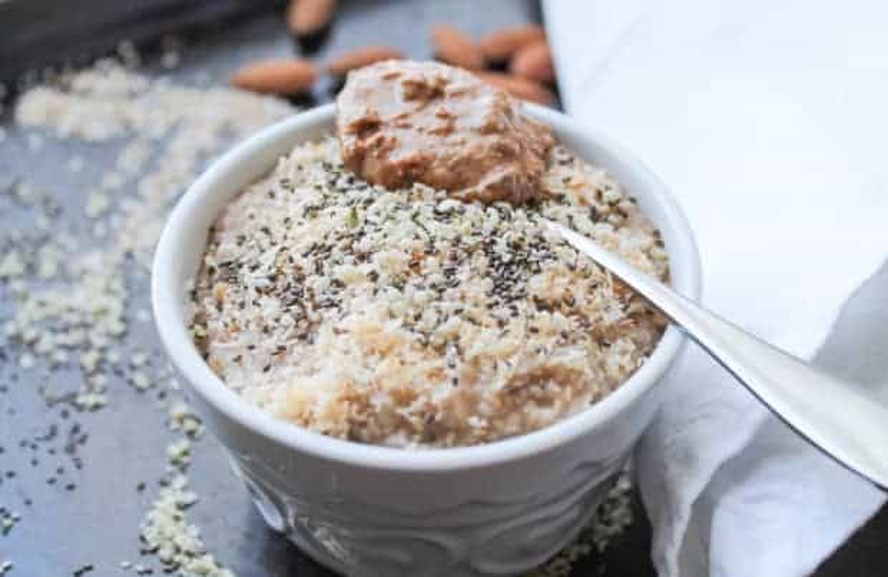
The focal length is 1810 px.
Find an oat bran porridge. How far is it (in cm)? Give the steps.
Position in the image: (420, 301)
Edge pixels: (192, 301), (660, 318)
Size in the image = √((660 − 192)² + (318 − 301)²) = 468 px
Physical size ≈ 9.0 cm
Distance from the camera = focal length × physical size ÷ size in the image = 1810 × 9.0 ÷ 468 = 34.8 cm
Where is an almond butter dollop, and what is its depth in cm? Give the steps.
Position in the image: (440, 132)
Edge pixels: (337, 103), (546, 163)
Size in the image = √((546 − 337)² + (163 − 103)²) = 217 px
Physical size ≈ 4.5 cm
Distance from the camera = focal length × physical size ÷ size in the image = 1810 × 4.5 ÷ 217 = 37.5 cm
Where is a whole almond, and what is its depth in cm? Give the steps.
Position in the image: (275, 76)
Edge pixels: (231, 79), (317, 75)
Size in the image = √((317 − 231)² + (79 − 75)²) = 86 px
Physical size ≈ 2.4 cm
Distance from the camera = focal length × physical size ÷ size in the image = 1810 × 2.4 ÷ 86 = 50.5 cm
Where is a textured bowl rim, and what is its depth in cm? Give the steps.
Position in the image: (375, 453)
Edge pixels: (156, 311), (681, 337)
Size in the image = √((681 − 156)² + (337 − 311)²) = 526 px
Physical size ≈ 9.9 cm
Distance from the camera = focal length × physical size ÷ size in the image = 1810 × 9.9 ÷ 526 = 34.1 cm
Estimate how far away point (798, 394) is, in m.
0.334
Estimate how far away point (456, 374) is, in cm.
33.2
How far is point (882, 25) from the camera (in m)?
0.387
